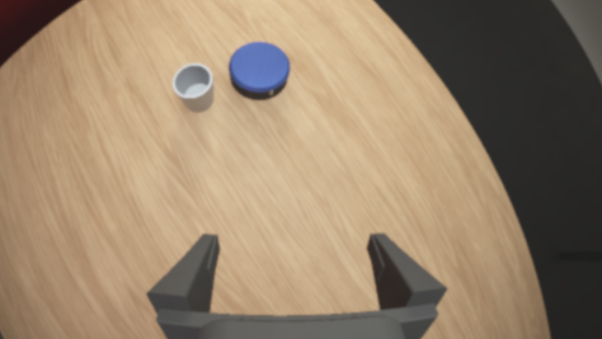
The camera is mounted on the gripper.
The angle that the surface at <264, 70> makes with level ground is 0°.
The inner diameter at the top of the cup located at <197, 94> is 4.6 cm.
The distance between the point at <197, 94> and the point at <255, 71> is 8.8 cm.
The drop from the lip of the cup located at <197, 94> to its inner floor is 4.6 cm.
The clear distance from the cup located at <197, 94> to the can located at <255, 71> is 2.6 cm.
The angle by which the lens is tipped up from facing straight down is 16°.
